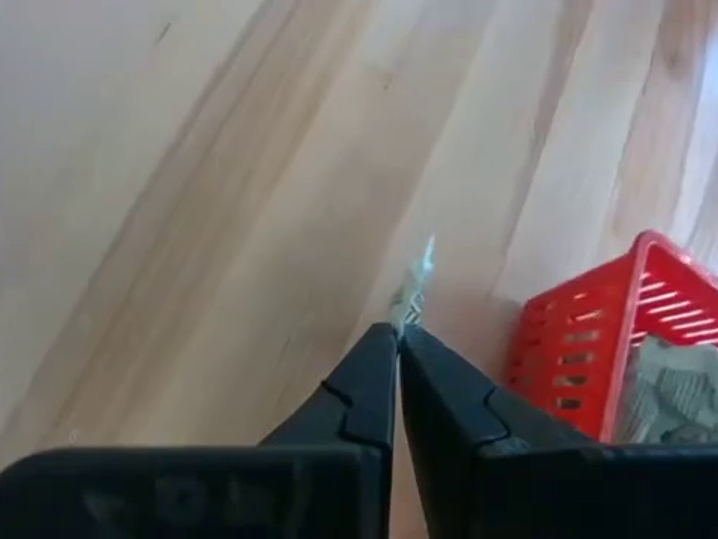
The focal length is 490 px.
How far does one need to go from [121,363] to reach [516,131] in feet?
0.557

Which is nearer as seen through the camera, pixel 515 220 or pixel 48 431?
pixel 48 431

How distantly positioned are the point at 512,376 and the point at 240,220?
109 mm

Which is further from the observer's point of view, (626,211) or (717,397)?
(626,211)

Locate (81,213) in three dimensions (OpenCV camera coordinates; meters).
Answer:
(-0.074, -0.015, 0.130)

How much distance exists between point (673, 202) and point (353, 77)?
180mm

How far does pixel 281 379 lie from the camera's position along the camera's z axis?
0.482 feet

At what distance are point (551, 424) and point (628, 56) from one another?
0.818ft

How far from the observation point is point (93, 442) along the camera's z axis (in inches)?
4.89

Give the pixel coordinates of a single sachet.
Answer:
(413, 285)

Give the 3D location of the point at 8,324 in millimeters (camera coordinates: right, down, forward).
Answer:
(-87, 13, 120)

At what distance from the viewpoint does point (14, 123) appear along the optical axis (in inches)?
4.96

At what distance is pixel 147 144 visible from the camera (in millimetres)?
140

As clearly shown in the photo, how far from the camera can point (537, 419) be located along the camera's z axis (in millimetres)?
64

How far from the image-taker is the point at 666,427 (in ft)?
0.492

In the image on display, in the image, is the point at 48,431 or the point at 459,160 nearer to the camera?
the point at 48,431

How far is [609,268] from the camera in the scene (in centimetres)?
14.8

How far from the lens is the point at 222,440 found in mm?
137
